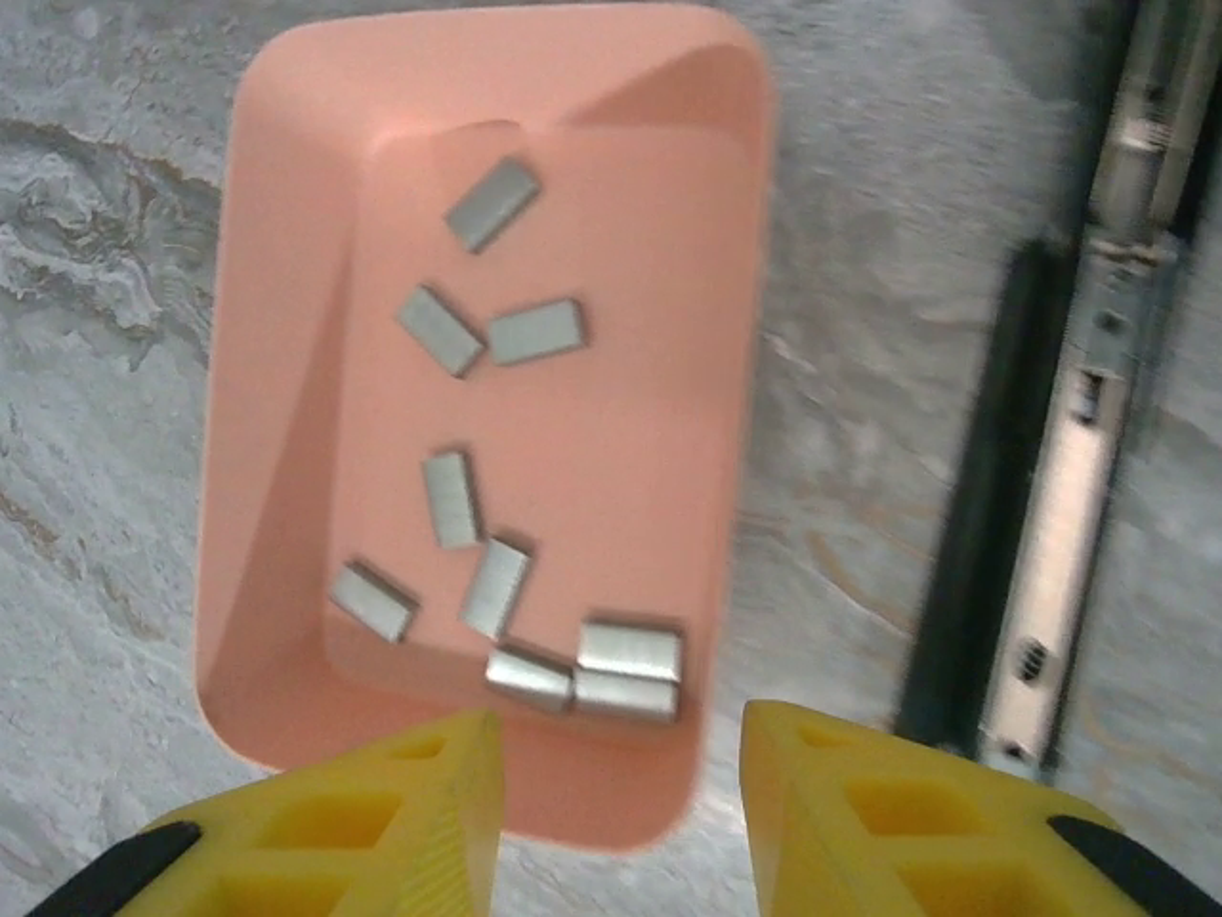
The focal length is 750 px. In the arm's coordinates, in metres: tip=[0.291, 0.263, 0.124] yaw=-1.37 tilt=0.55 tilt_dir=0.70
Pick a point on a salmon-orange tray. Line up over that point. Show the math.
Salmon-orange tray: at (631, 230)
Going straight down, the gripper lands at: (734, 605)
Offset right in the picture ≈ -0.024 m
Offset up in the picture ≈ 0.100 m
Picture right, in the arm's axes = (cos(yaw), sin(yaw)) = (cos(-1.37), sin(-1.37)) = (0.199, -0.980)
Picture up, in the arm's axes = (-sin(yaw), cos(yaw)) = (0.980, 0.199)
Move = offset right * picture right + offset up * picture up = -0.024 * (0.199, -0.980) + 0.100 * (0.980, 0.199) = (0.093, 0.043) m
Target = tip + move = (0.291, 0.263) + (0.093, 0.043) = (0.384, 0.306) m
Length of the move = sqrt(0.093^2 + 0.043^2) = 0.102 m
Already lined up (within 0.02 m)? 0.102 >= 0.02, so no
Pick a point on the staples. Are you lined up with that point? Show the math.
Staples: at (453, 497)
Going straight down, the gripper lands at: (734, 605)
Offset right in the picture ≈ -0.078 m
Offset up in the picture ≈ 0.030 m
Picture right, in the arm's axes = (cos(yaw), sin(yaw)) = (cos(-1.37), sin(-1.37)) = (0.199, -0.980)
Picture up, in the arm's axes = (-sin(yaw), cos(yaw)) = (0.980, 0.199)
Move = offset right * picture right + offset up * picture up = -0.078 * (0.199, -0.980) + 0.030 * (0.980, 0.199) = (0.014, 0.082) m
Target = tip + move = (0.291, 0.263) + (0.014, 0.082) = (0.305, 0.345) m
Length of the move = sqrt(0.014^2 + 0.082^2) = 0.083 m
Lined up (within 0.02 m)? 0.083 >= 0.02, so no
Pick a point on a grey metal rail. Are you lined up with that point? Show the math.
Grey metal rail: at (1098, 383)
Going straight down, the gripper lands at: (734, 605)
Offset right in the picture ≈ 0.078 m
Offset up in the picture ≈ 0.051 m
Picture right, in the arm's axes = (cos(yaw), sin(yaw)) = (cos(-1.37), sin(-1.37)) = (0.199, -0.980)
Picture up, in the arm's axes = (-sin(yaw), cos(yaw)) = (0.980, 0.199)
Move = offset right * picture right + offset up * picture up = 0.078 * (0.199, -0.980) + 0.051 * (0.980, 0.199) = (0.066, -0.066) m
Target = tip + move = (0.291, 0.263) + (0.066, -0.066) = (0.357, 0.197) m
Length of the move = sqrt(0.066^2 + (-0.066)^2) = 0.093 m
Lined up (within 0.02 m)? 0.093 >= 0.02, so no
